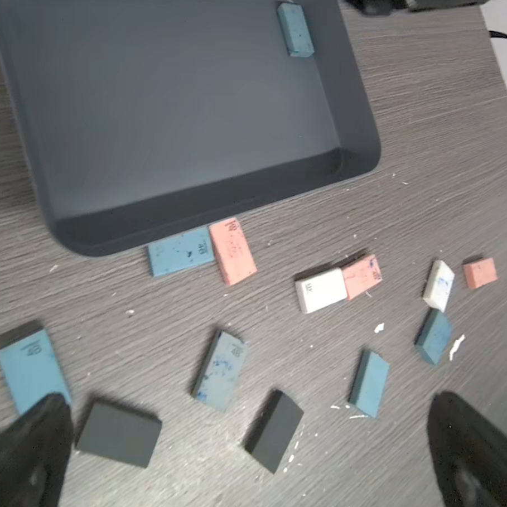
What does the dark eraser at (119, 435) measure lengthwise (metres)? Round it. 0.04 m
